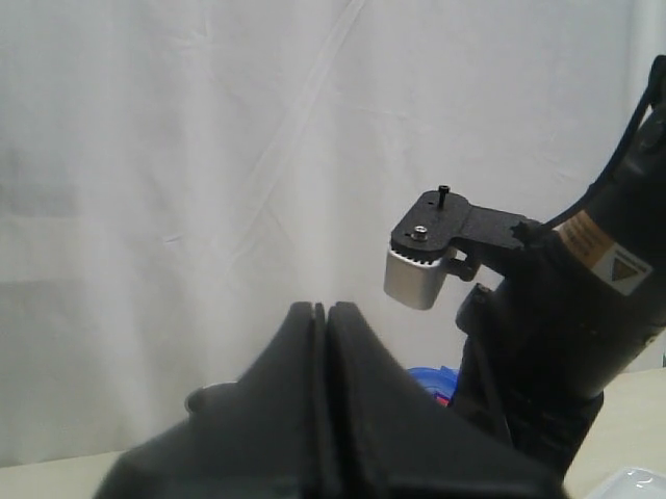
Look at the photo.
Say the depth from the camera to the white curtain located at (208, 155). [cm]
That's 57.9 cm.

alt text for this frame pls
Wrist camera view of dark gripper fingers over a pale table, with a black robot arm at right and a white curtain behind.

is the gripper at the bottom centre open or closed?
It looks closed, with the two dark fingers together.

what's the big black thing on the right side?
part of another robot arm

